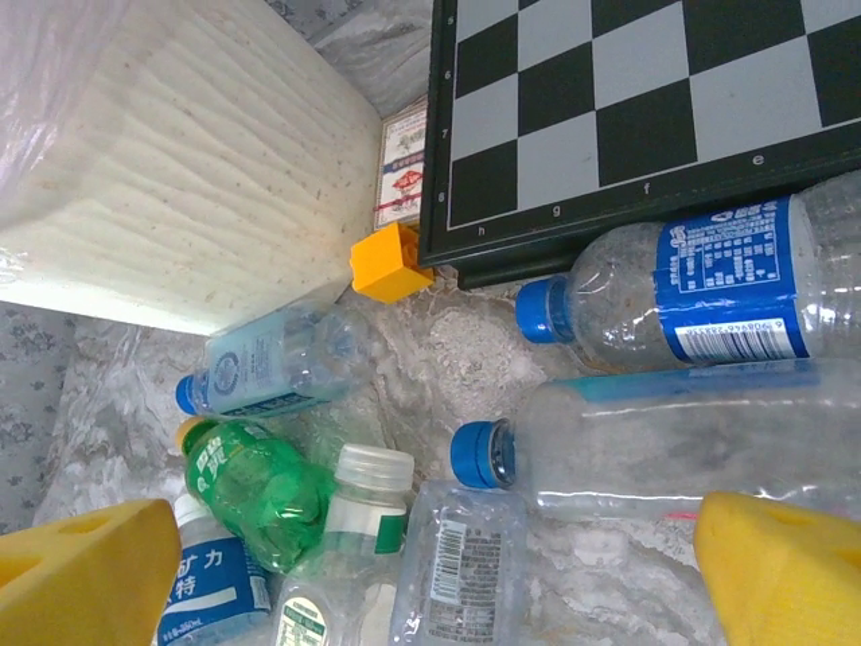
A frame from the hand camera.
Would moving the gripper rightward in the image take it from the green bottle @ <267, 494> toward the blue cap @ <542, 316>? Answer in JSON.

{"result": "yes"}

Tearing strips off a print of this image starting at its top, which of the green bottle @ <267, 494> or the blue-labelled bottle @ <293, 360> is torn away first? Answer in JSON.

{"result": "the blue-labelled bottle"}

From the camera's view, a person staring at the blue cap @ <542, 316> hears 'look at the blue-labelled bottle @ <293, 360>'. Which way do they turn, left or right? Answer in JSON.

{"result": "left"}

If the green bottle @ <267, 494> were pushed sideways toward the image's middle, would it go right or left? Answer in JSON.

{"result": "right"}

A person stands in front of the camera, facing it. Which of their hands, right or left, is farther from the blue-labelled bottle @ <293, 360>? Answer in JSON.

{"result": "left"}

